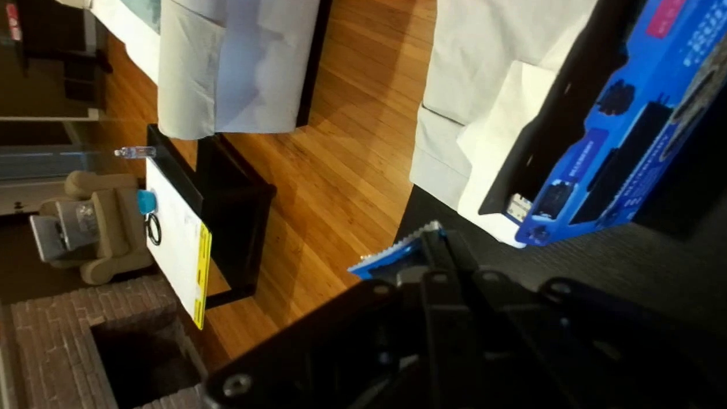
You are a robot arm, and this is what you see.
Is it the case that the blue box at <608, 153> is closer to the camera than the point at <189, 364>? yes
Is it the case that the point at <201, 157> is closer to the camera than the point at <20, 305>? yes
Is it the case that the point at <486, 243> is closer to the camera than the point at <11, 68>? yes
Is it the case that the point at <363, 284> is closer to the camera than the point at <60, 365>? yes
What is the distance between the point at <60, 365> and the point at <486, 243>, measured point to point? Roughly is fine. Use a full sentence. From the point at <60, 365> to the point at <486, 243> it is 11 ft.
